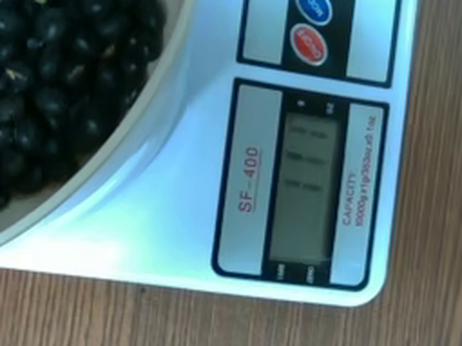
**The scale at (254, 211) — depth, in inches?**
Approximately 7.9 in.

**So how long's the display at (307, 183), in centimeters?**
Approximately 5.2 cm.

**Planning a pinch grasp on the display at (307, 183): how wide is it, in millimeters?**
Approximately 20 mm.

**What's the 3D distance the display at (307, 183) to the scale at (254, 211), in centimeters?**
Approximately 2.1 cm.

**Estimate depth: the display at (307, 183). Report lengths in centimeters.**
Approximately 20.5 cm.

